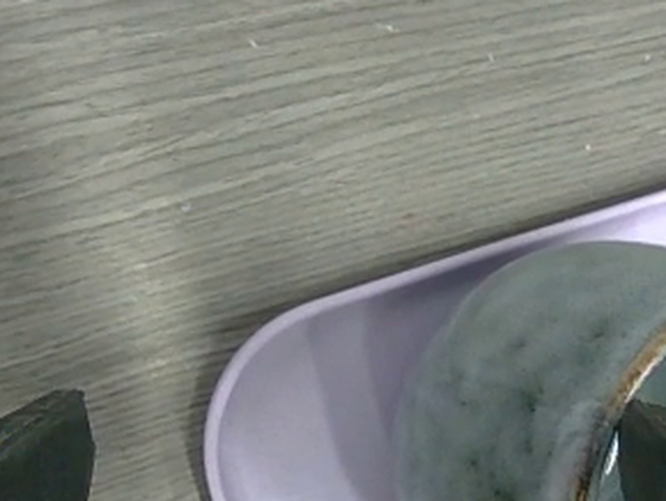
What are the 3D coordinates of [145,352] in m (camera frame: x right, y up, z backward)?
(-0.044, -0.024, -0.211)

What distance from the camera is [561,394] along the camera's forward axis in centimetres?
15.4

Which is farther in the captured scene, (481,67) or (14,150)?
(481,67)

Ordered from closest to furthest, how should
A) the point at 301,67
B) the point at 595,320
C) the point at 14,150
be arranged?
the point at 595,320, the point at 14,150, the point at 301,67

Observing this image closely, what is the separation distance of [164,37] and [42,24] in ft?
0.09

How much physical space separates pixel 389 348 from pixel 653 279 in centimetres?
7.9

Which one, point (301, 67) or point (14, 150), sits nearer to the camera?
point (14, 150)

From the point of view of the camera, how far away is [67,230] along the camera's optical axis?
0.21 meters

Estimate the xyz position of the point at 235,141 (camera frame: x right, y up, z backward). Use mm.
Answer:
(-23, 26, -219)

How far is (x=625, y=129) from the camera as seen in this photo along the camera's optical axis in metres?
0.25

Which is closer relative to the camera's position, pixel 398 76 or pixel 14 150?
pixel 14 150

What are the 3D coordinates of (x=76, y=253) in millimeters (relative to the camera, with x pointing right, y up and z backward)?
(-58, -1, -207)

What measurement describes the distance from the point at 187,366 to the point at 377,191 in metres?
0.06

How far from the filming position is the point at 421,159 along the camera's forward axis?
0.23 meters

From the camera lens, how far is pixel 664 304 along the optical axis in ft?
0.52

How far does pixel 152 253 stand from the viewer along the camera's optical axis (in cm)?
21.2

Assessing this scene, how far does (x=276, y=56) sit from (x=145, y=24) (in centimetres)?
3.1

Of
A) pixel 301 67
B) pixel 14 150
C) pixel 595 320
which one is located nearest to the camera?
pixel 595 320

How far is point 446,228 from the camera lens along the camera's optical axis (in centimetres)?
23.6

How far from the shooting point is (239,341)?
0.22m

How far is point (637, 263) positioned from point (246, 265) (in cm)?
9.2

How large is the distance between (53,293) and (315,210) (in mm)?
65

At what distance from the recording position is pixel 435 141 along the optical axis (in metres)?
0.23
